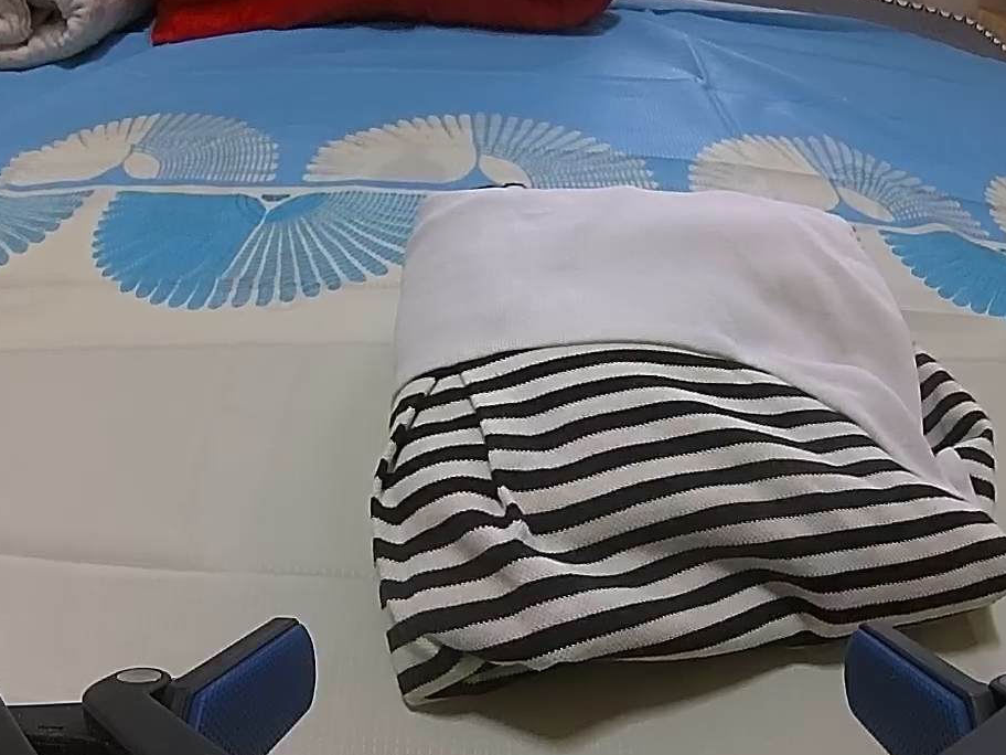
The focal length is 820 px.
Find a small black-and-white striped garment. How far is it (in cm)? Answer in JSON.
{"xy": [569, 503], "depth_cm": 29.0}
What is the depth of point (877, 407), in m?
0.347
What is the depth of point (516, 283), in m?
0.361
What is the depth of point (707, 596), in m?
0.297
